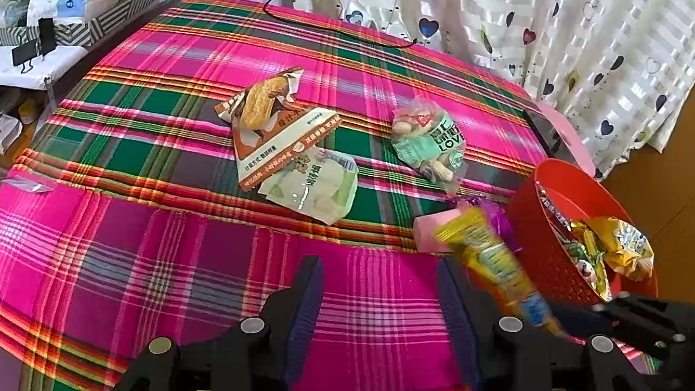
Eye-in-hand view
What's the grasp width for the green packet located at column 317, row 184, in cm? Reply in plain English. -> A grasp on the green packet located at column 317, row 184 requires a jaw opening of about 5.7 centimeters.
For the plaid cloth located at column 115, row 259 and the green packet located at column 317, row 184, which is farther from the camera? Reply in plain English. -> Between the plaid cloth located at column 115, row 259 and the green packet located at column 317, row 184, the greater distance from the camera belongs to the green packet.
